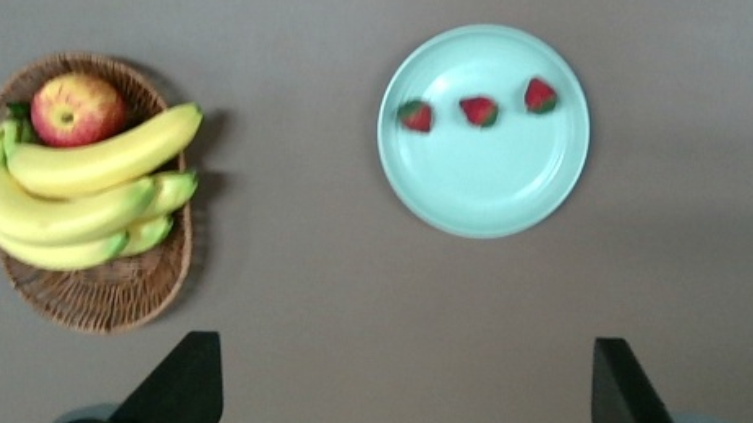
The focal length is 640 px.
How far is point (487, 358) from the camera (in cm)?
64.6
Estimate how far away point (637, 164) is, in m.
0.618
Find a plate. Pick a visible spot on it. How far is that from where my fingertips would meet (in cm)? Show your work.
Where the fingertips would meet: at (408, 373), depth ≈ 16.4 cm
Plate: at (484, 191), depth ≈ 62.3 cm
Forward = object depth − fingertip depth = 62.3 − 16.4 = 45.9 cm
Right of the fingertips ≈ 4.6 cm
Down from the fingertips ≈ -0.6 cm
Straight-line distance = √(forward² + right² + down²) = √(45.9² + 4.6² + (-0.6)²) = 46.1 cm
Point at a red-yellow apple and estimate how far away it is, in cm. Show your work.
Pixel: (77, 108)
Edges: (65, 73), (89, 145)
Size in the image = √((89 − 65)² + (145 − 73)²) = 76 px
Actual size ≈ 6.8 cm
Distance = focal length × actual size / size in the image = 640 × 6.8 / 76 = 57.3 cm
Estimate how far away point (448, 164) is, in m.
0.623
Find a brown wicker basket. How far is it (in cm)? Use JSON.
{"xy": [103, 296], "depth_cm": 64.8}
